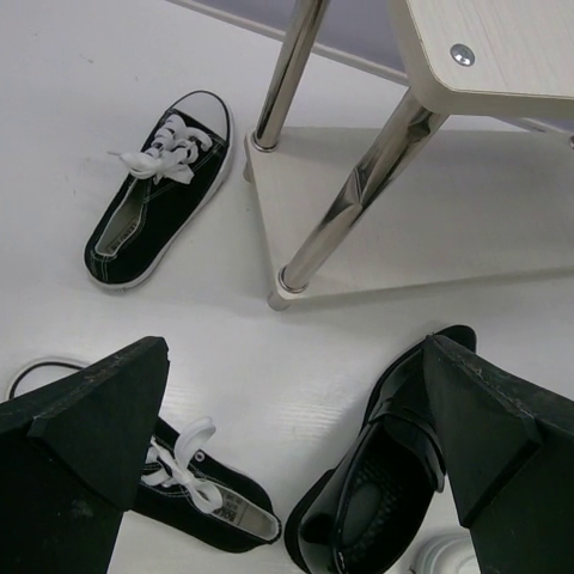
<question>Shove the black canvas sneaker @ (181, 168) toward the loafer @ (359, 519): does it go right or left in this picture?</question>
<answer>right</answer>
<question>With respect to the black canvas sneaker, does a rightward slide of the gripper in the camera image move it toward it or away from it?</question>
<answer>away from it</answer>
